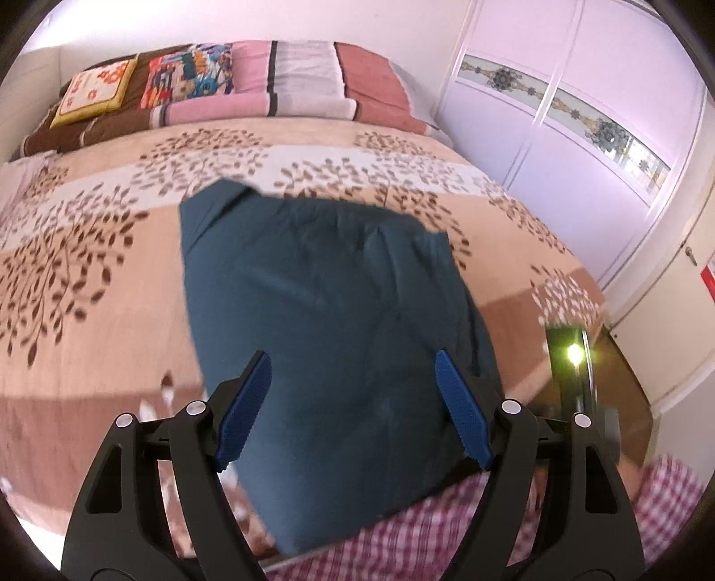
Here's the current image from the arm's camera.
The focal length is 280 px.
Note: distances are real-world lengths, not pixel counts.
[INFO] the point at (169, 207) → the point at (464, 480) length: 57.4 cm
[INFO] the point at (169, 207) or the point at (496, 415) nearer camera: the point at (496, 415)
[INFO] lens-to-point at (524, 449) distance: 5.7 cm
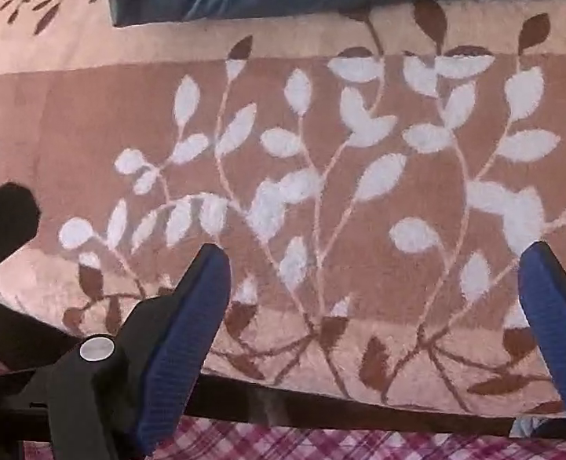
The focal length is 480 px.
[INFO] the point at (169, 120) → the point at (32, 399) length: 22.2 cm
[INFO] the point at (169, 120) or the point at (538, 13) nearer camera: the point at (538, 13)
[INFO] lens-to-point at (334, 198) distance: 22.8 cm
